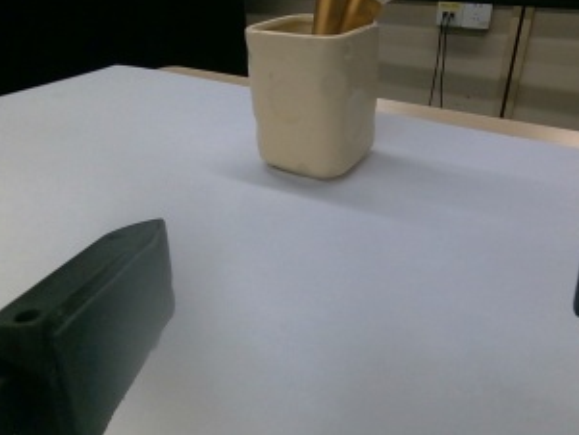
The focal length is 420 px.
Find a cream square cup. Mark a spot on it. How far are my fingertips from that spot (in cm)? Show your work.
Where the fingertips would meet: pixel (368, 229), depth ≈ 11.2 cm
Cream square cup: pixel (312, 72), depth ≈ 28.0 cm
Ahead = object depth − fingertip depth = 28.0 − 11.2 = 16.8 cm
Right of the fingertips ≈ -2.4 cm
Down from the fingertips ≈ -9.5 cm
Total distance = √(ahead² + right² + down²) = √(16.8² + (-2.4)² + (-9.5)²) = 19.4 cm
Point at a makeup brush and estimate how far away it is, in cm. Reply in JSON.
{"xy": [366, 0], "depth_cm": 29.8}
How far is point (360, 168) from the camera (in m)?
0.346
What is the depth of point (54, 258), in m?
0.251
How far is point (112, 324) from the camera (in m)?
0.067
